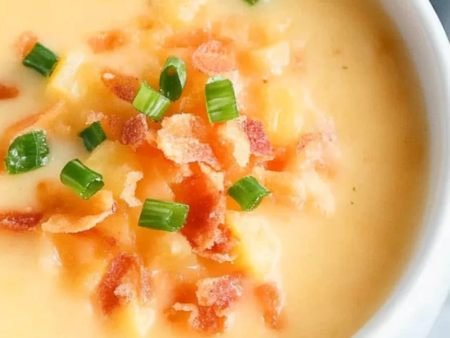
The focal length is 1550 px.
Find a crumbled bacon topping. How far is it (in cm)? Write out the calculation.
Position in the image: (203, 208)
Opposite edges: (202, 164), (203, 253)
Apparent size = √((203 - 202)² + (253 - 164)²) = 89 px
Real size ≈ 1.8 cm
Distance = focal length · real size / apparent size = 1550 · 1.8 / 89 = 31.3 cm
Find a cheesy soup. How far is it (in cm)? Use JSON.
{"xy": [158, 150], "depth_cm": 31.6}
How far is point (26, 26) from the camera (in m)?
0.340
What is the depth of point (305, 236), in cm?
31.1
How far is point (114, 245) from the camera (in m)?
0.309
